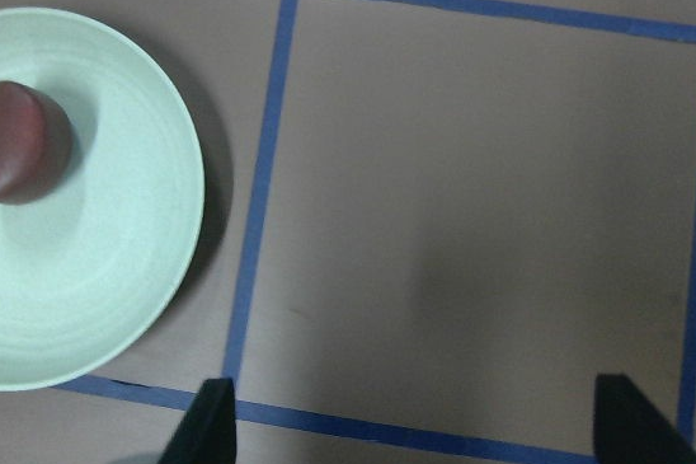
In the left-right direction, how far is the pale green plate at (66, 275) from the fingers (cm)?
left 17.8 cm

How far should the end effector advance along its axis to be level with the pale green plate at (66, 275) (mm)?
approx. 164 mm

